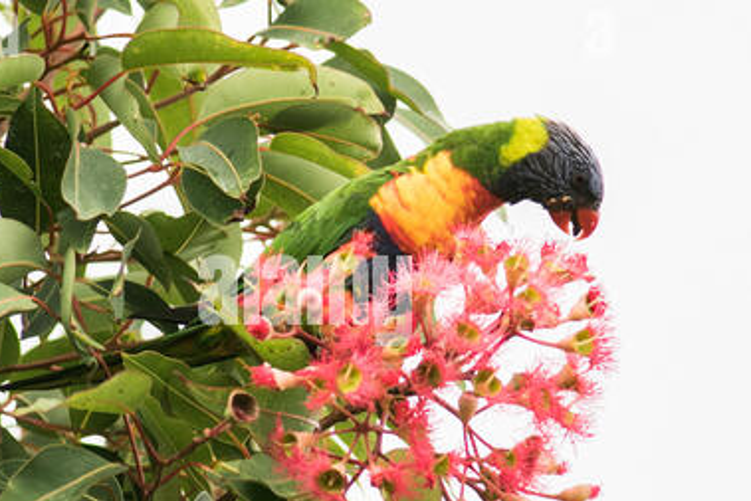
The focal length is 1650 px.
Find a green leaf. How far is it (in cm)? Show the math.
Pixel: (207, 50)
Edge pixels: (127, 44), (314, 66)
Size in the image = sqrt((314 - 127)^2 + (66 - 44)^2) = 188 px
True size ≈ 7.0 cm
Depth = focal length * true size / size in the image = 1650 * 7.0 / 188 = 61.4 cm
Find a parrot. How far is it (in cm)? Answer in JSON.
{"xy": [415, 212], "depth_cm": 73.3}
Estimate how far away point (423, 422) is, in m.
0.556
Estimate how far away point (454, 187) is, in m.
0.739
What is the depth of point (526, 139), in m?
0.745
